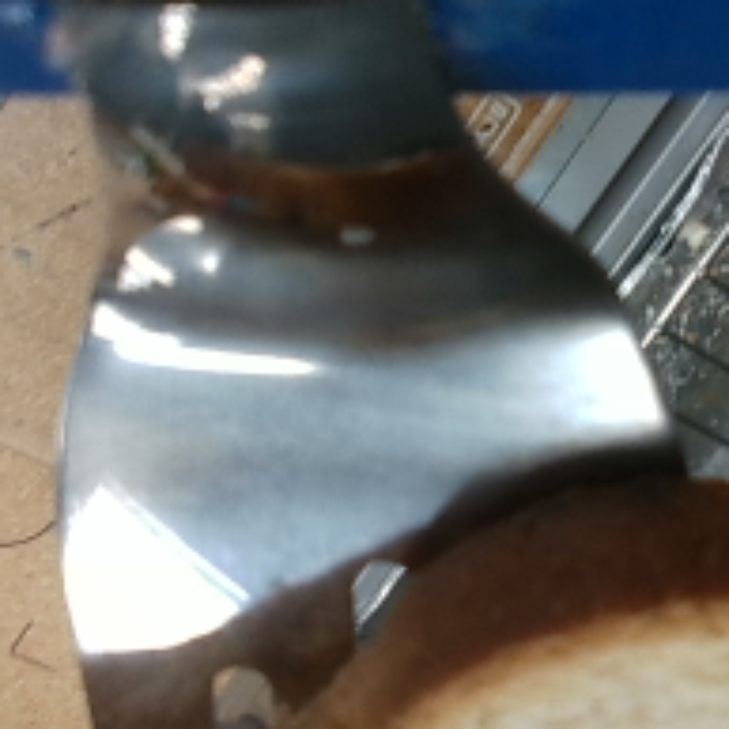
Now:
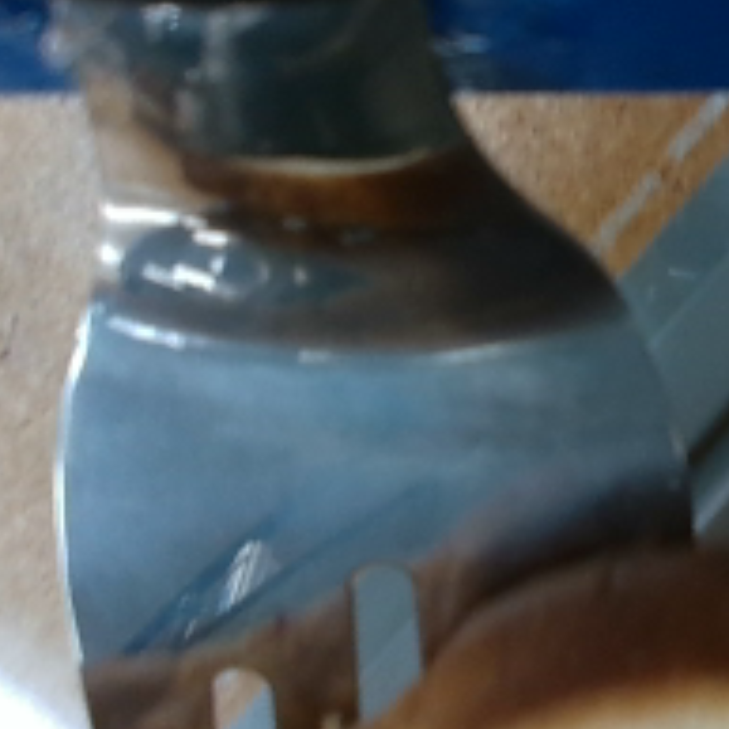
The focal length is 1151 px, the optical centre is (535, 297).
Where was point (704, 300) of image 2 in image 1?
[617, 101]
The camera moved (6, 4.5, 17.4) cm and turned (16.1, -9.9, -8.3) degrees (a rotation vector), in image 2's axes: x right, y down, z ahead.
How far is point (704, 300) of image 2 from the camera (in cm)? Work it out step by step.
In image 1: (617, 101)
Lens distortion: small
With the camera's turn undone = (617, 101) rotated by (-16.1, 9.9, 8.3) degrees = (825, 455)
Disparity in y = 455 − 300 = 155 px
Pixels from centre = 455 − 297 = 158 px
Depth = (focal length × move down − pixels from centre × move ahead) ÷ disparity = (1151 × 4.5 − 158 × 17.4) ÷ 155 = (5179.5 − 2749.2) ÷ 155 = 2430.3 ÷ 155 = 15.7 cm
